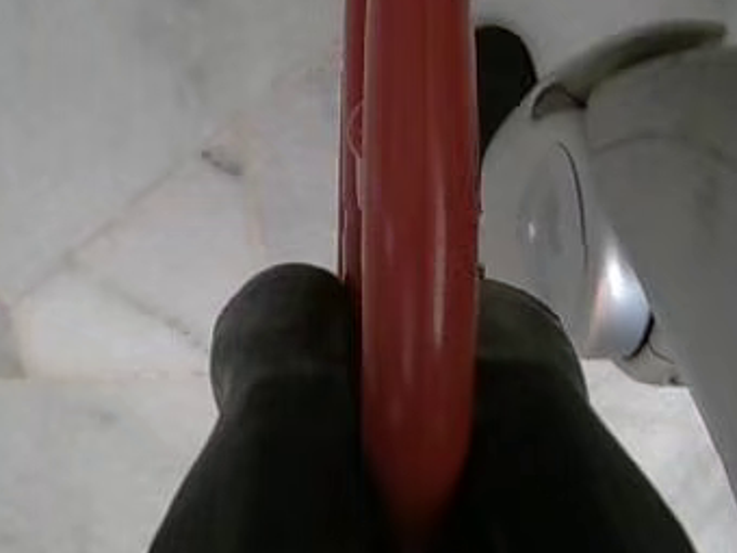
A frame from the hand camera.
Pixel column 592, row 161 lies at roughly 0.252 m from the camera.
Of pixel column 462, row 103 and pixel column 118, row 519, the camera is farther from pixel column 118, row 519.
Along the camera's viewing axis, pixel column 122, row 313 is 0.640 m out.
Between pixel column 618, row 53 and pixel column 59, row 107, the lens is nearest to pixel column 618, row 53.
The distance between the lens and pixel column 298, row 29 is 0.588 m.
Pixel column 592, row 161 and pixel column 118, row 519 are 0.546 m apart.
